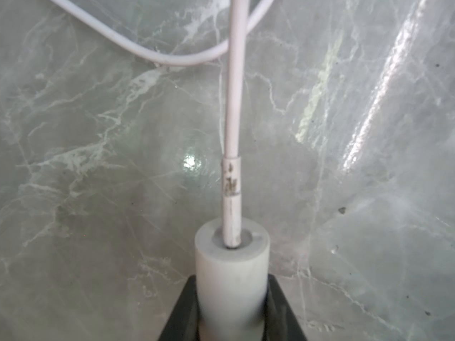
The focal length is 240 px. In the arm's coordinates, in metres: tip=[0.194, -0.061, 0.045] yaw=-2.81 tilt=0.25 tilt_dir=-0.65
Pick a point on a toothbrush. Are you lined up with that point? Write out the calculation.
Toothbrush: at (231, 260)
Spot straight below the gripper: (233, 287)
Error right in the picture ≈ 0.002 m
Error up in the picture ≈ 0.028 m
Picture right, in the arm's axes = (cos(yaw), sin(yaw)) = (cos(-2.81), sin(-2.81)) = (-0.946, -0.326)
Picture up, in the arm's axes = (-sin(yaw), cos(yaw)) = (0.326, -0.946)
Move = error right × picture right + error up × picture up = 0.002 × (-0.946, -0.326) + 0.028 × (0.326, -0.946) = (0.007, -0.027) m
New position = tip + move = (0.194, -0.061) + (0.007, -0.027) = (0.201, -0.088) m
Distance to move = √(0.007² + (-0.027)²) = 0.028 m
Lined up (within 0.02 m)? 0.028 ≥ 0.02, so no
